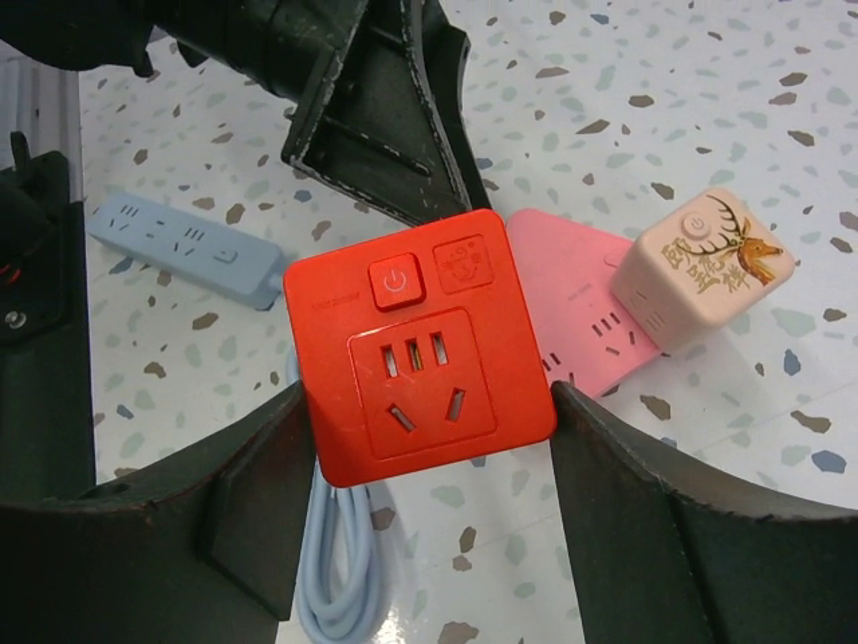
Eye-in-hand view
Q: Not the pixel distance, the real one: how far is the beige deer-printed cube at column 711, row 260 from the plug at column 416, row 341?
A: 17.4 cm
